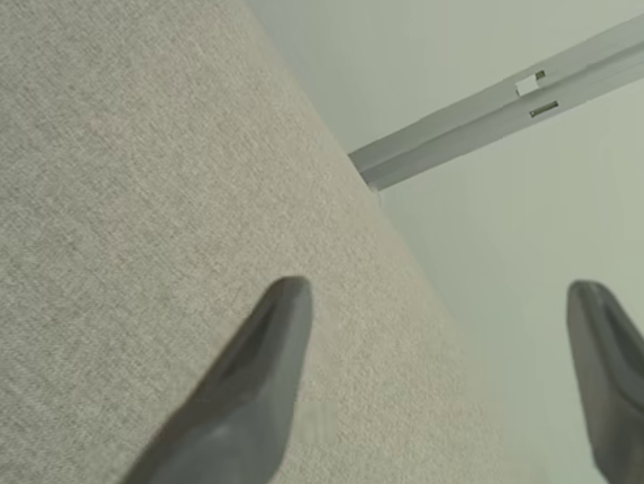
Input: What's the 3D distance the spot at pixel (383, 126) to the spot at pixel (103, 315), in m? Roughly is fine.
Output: 0.61 m
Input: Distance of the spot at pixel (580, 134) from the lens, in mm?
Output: 759 mm
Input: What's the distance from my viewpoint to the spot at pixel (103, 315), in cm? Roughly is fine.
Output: 22 cm
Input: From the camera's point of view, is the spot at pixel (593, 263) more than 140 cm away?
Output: no
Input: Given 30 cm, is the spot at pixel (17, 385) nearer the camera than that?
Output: yes
